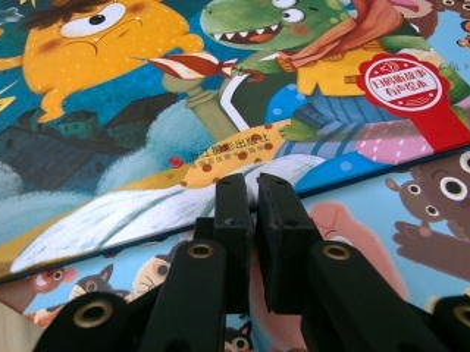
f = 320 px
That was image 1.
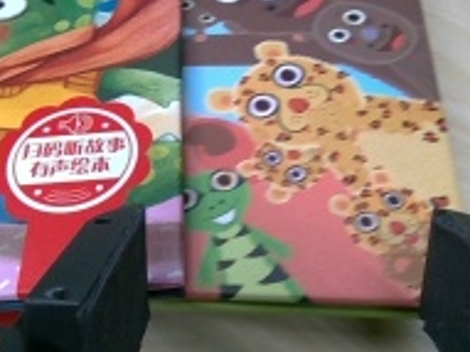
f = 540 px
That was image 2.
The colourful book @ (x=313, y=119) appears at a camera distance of 13.8 centimeters.
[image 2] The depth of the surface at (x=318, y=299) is 10.9 centimeters.
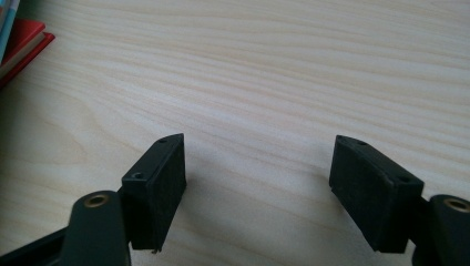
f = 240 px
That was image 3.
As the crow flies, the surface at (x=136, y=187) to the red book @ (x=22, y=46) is 13.8 centimeters.
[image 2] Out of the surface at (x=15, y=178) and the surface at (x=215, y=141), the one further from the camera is the surface at (x=215, y=141).
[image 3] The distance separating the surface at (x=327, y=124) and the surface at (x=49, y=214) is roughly 13.0 centimeters.
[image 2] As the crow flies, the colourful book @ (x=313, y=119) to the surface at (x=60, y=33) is 7.1 centimeters.
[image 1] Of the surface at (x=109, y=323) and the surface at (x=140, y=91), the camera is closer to the surface at (x=109, y=323).
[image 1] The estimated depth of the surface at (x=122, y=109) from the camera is 12.4 centimeters.
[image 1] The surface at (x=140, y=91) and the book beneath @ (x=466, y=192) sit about 13.1 centimeters from each other.
